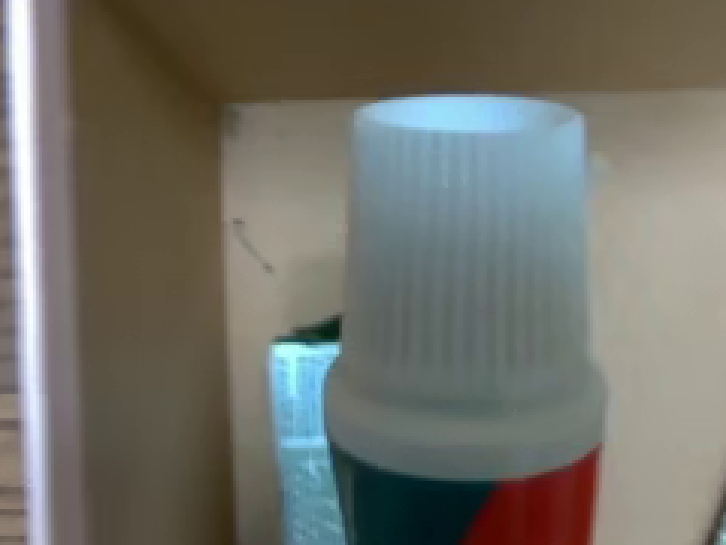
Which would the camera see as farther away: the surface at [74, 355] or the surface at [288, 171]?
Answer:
the surface at [288, 171]
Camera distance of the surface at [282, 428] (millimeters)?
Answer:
~193 mm
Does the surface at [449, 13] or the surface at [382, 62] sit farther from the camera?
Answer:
the surface at [382, 62]
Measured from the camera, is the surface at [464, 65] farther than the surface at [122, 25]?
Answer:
yes
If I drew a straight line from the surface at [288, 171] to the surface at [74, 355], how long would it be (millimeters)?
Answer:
~104 mm
